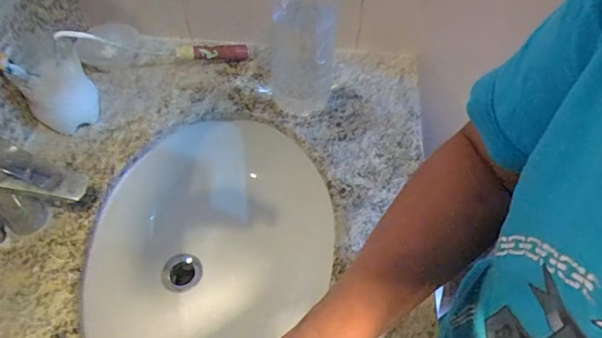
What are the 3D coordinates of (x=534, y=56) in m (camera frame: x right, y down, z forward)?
(0.161, -0.078, 0.298)

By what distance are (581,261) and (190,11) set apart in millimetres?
737

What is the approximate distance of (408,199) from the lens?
36.0 centimetres

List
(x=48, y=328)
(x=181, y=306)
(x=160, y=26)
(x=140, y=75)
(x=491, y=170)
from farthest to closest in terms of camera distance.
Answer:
(x=160, y=26)
(x=140, y=75)
(x=181, y=306)
(x=48, y=328)
(x=491, y=170)

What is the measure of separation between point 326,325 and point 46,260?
43.2 centimetres

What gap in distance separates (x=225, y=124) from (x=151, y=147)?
0.399ft

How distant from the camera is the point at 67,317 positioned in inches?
19.59

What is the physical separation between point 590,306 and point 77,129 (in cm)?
66.0

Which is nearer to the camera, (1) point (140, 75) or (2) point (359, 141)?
(2) point (359, 141)

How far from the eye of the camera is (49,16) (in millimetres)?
658

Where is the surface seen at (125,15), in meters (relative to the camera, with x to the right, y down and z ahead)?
(-0.320, -0.279, 0.784)

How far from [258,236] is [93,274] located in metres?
0.259

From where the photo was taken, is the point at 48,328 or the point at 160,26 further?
the point at 160,26

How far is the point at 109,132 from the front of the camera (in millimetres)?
657

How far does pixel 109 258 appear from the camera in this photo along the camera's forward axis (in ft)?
2.217

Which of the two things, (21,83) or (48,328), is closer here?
(48,328)

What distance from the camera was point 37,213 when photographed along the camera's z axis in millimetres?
562

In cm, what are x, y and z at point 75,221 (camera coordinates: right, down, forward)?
(-29.6, 6.9, 56.7)

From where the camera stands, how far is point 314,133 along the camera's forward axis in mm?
661

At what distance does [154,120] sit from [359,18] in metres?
0.373

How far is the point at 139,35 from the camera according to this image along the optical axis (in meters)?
0.763

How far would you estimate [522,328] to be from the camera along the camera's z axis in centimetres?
27.0

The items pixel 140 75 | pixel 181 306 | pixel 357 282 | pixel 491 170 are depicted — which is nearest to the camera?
pixel 357 282
